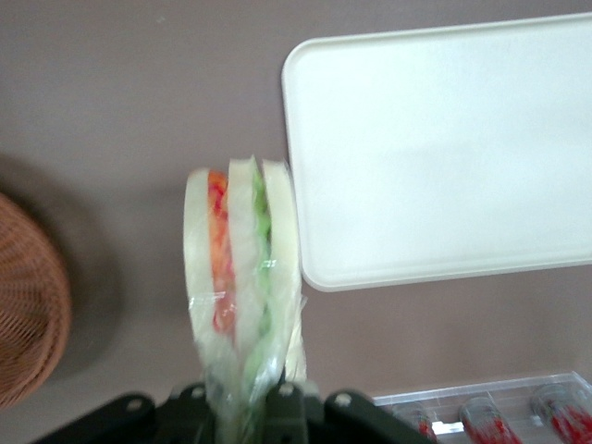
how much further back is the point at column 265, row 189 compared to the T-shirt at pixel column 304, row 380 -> I can't tell, because I don't see any T-shirt.
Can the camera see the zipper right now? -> no
